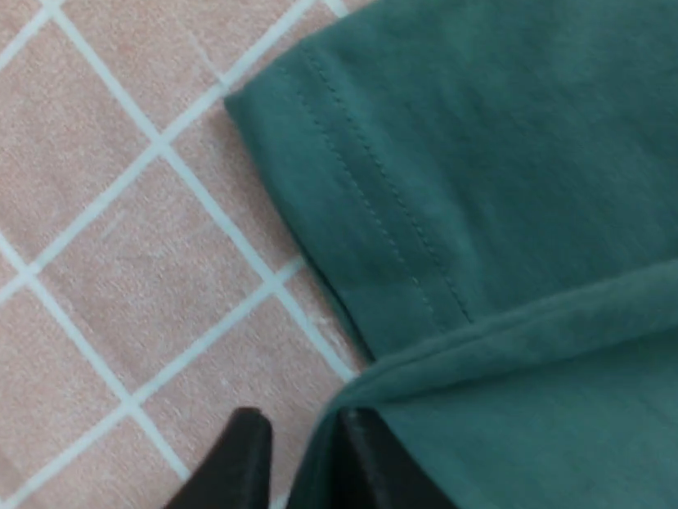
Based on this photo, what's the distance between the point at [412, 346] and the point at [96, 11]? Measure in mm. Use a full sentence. The real-world distance between the point at [412, 346] and the point at [96, 11] is approximately 96 millimetres.
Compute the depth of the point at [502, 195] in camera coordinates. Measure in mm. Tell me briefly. The point at [502, 195] is at a depth of 140 millimetres.
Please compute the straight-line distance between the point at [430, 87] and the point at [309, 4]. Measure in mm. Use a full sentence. The direct distance between the point at [430, 87] and the point at [309, 4] works out to 30 millimetres.
